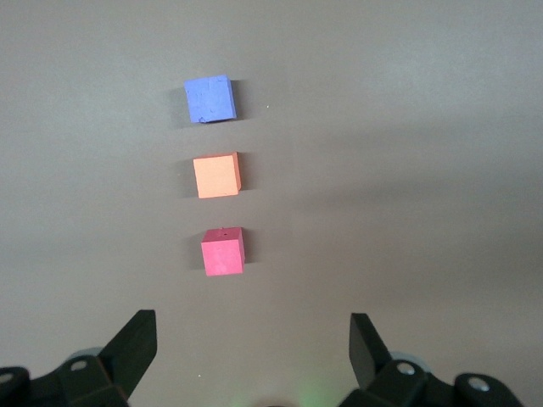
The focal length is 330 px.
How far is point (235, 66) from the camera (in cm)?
50.8
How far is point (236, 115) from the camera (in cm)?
52.6
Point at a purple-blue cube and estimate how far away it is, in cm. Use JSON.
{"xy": [209, 97], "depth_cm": 46.4}
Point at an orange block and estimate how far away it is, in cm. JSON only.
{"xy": [217, 171], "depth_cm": 48.7}
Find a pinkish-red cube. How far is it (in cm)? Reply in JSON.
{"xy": [223, 252], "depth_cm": 52.5}
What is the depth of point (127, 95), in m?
0.514
